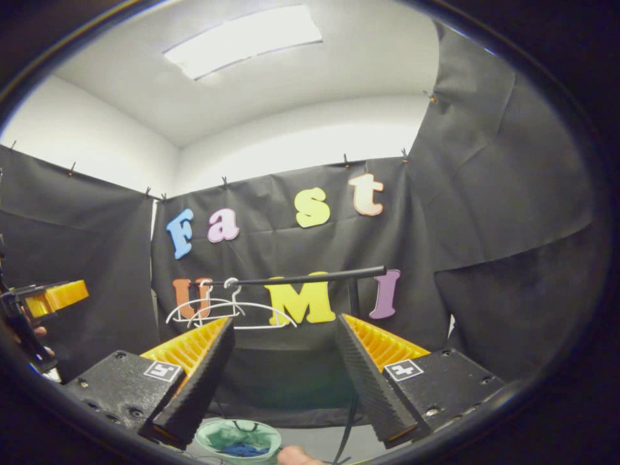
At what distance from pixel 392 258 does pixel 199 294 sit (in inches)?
32.04

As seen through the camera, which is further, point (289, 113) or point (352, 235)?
point (289, 113)

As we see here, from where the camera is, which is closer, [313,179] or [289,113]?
[313,179]

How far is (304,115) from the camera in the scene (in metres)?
1.194

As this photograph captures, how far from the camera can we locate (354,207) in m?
0.771

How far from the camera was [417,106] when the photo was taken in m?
1.095

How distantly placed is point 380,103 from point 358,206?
3.493 feet

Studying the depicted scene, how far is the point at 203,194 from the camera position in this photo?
931 millimetres

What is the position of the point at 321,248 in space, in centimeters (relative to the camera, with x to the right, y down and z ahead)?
(4.3, 6.9, 76.8)

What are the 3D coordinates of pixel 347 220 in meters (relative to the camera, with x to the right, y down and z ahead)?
(0.140, -0.051, 0.769)

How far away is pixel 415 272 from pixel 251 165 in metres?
1.022

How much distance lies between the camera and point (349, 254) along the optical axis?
731mm

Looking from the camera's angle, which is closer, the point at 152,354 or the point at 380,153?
the point at 152,354

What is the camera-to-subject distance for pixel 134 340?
1.930ft

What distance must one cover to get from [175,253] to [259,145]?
864 mm

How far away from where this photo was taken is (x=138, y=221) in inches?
33.10

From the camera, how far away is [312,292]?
735 millimetres
